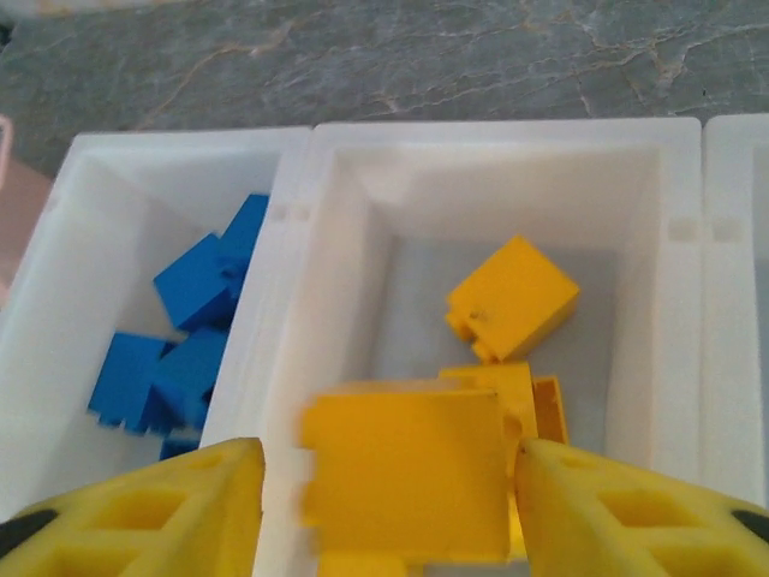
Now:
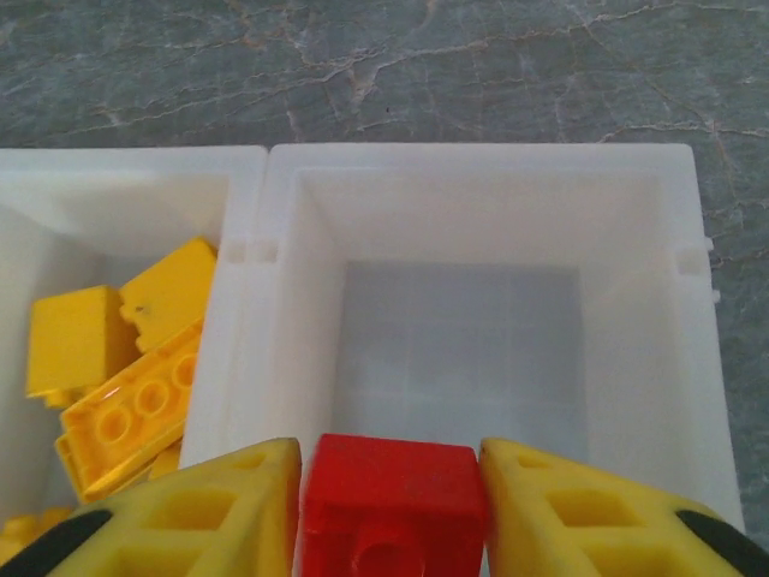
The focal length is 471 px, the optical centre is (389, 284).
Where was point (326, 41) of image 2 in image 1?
[620, 22]
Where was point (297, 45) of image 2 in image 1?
[586, 27]
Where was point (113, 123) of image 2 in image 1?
[392, 109]
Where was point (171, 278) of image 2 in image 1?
[507, 260]
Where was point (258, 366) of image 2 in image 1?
[737, 358]
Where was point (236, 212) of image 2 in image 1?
[674, 188]
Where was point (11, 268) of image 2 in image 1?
[353, 242]
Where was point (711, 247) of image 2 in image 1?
out of view
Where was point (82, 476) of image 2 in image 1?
hidden
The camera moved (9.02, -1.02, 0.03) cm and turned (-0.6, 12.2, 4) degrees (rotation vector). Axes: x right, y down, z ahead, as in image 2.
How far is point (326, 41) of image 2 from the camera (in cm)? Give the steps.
Same point in image 1: (620, 22)
Lens distortion: small
With the camera's turn undone = (620, 22) rotated by (0.6, -12.2, -4) degrees = (490, 23)
Shift in x = 490 − 326 = 164 px
Pixels from centre = 490 − 389 = 101 px
Depth = (focal length × move right − pixels from centre × move ahead) ÷ shift = (471 × 9.02 − 101 × 0.03) ÷ 164 = (4248.42 − 3.03) ÷ 164 = 4245.39 ÷ 164 = 25.9 cm
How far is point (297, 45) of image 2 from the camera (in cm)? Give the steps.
Same point in image 1: (586, 27)
Lens distortion: small
With the camera's turn undone = (586, 27) rotated by (0.6, -12.2, -4) degrees = (460, 27)
Shift in x = 460 − 297 = 163 px
Pixels from centre = 460 − 389 = 71 px
Depth = (focal length × move right − pixels from centre × move ahead) ÷ shift = (471 × 9.02 − 71 × 0.03) ÷ 163 = (4248.42 − 2.13) ÷ 163 = 4246.29 ÷ 163 = 26.1 cm
